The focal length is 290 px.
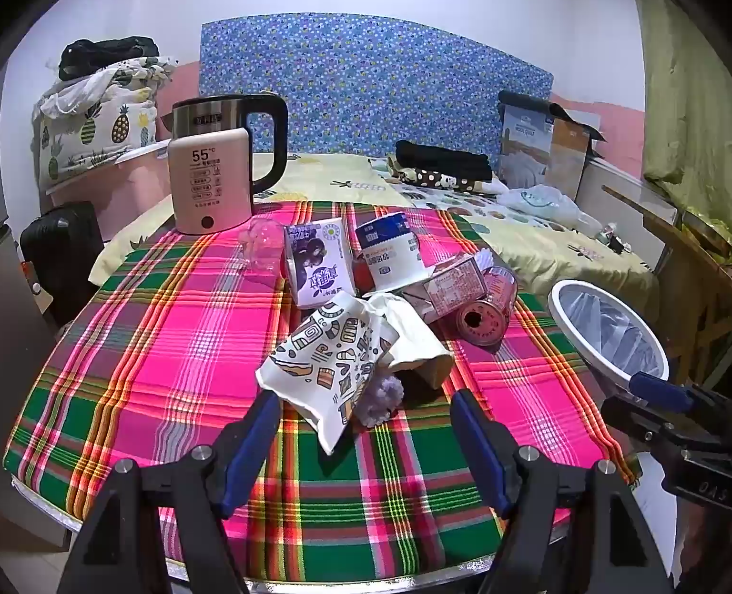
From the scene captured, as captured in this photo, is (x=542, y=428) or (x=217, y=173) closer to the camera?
(x=542, y=428)

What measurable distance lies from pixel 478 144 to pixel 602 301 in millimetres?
1329

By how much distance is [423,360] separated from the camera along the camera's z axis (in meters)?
0.18

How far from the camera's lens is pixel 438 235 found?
476 mm

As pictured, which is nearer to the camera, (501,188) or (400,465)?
(400,465)

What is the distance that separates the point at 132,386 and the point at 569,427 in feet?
1.19

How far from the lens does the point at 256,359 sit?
22.2 centimetres

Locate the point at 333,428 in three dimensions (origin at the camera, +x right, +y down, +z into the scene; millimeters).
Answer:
(-17, 70, 146)

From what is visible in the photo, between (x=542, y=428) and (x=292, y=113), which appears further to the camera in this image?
(x=292, y=113)

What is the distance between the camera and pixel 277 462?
0.501ft

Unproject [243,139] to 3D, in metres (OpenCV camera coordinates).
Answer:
(-0.185, -0.243, 0.375)

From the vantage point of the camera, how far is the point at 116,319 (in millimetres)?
227

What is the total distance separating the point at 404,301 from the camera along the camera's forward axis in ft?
0.75

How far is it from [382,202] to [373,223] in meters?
0.65

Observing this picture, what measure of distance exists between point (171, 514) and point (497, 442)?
0.18 m

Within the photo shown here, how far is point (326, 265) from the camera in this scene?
0.24m

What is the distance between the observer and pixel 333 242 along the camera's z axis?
0.787ft

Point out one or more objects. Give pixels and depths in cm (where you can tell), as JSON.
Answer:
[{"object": "yellow fruit-print sheet", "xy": [535, 241], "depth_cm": 79.2}, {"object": "small pale lilac fluffy ball", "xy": [383, 400], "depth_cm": 17.5}, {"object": "black handle", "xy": [280, 139], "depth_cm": 41.7}, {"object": "pinkish flattened carton", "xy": [452, 288], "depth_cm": 24.1}, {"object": "clear plastic cup", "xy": [261, 245]}]
